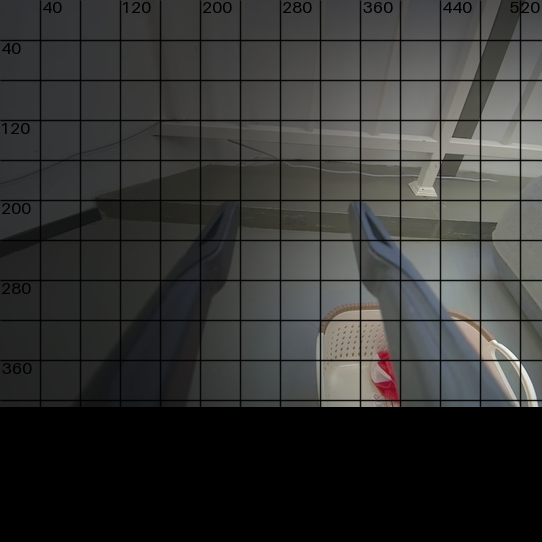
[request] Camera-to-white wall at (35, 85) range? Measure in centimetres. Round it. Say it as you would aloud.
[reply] Sixty-one centimetres
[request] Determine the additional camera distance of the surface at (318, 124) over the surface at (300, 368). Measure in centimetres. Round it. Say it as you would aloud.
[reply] Fifty-one centimetres
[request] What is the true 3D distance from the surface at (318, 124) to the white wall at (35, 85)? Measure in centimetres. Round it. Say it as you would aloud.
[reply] Eighty-three centimetres
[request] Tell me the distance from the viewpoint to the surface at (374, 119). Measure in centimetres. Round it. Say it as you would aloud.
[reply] Seventy-seven centimetres
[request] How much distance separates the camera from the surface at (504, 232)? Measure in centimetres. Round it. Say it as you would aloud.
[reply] Sixty-one centimetres
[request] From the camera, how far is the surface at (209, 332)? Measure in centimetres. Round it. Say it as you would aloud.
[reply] Fifty-seven centimetres
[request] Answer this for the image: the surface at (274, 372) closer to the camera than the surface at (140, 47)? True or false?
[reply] True
